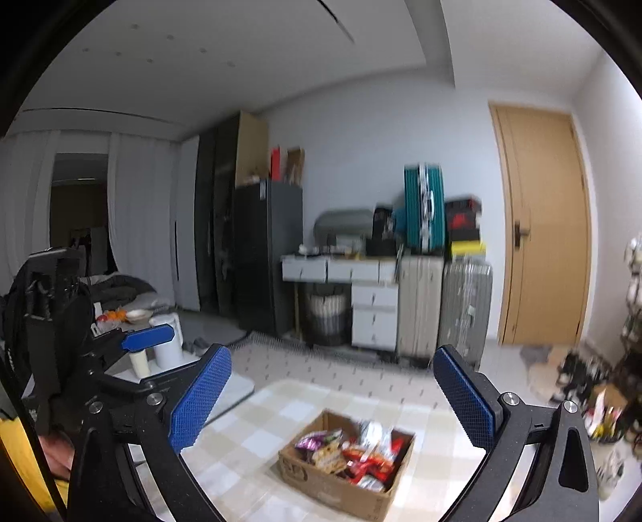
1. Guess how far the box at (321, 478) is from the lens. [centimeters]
Roughly 28.8 centimeters.
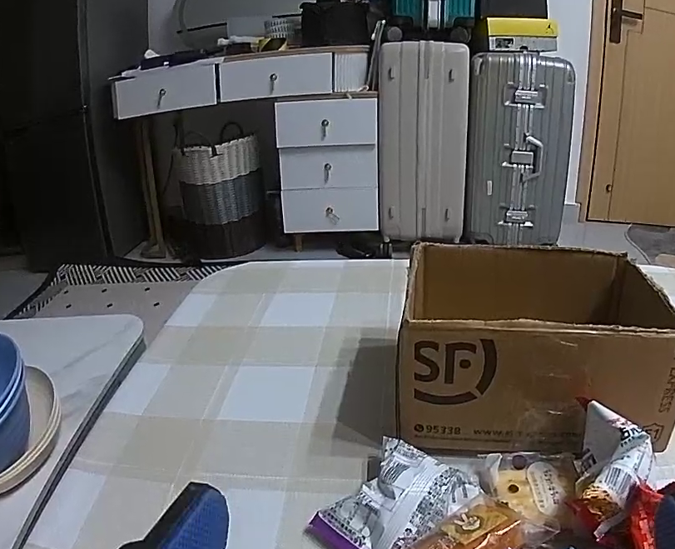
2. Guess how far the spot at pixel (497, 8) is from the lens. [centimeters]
Roughly 162.5 centimeters.
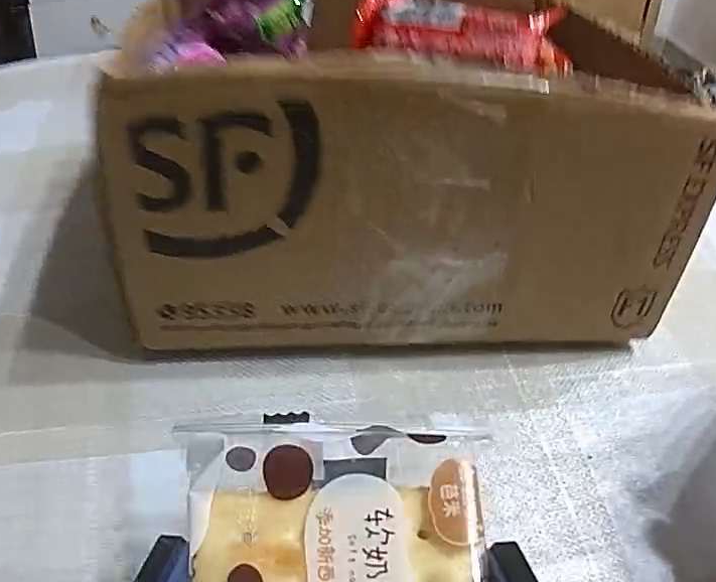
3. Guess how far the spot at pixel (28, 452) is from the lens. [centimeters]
Roughly 21.3 centimeters.
